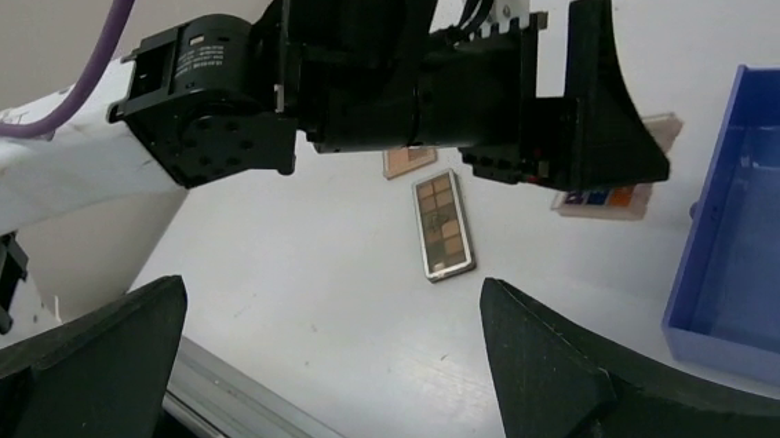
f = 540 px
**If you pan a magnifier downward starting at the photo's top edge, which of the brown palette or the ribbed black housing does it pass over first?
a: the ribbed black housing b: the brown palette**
a

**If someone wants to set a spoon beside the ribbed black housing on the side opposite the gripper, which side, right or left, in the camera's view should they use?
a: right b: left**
a

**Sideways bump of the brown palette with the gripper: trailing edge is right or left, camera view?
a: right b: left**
b

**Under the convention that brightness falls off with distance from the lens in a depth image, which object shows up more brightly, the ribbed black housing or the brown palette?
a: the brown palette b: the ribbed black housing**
b

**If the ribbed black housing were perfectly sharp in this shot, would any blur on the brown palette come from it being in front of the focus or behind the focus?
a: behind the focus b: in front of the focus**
a

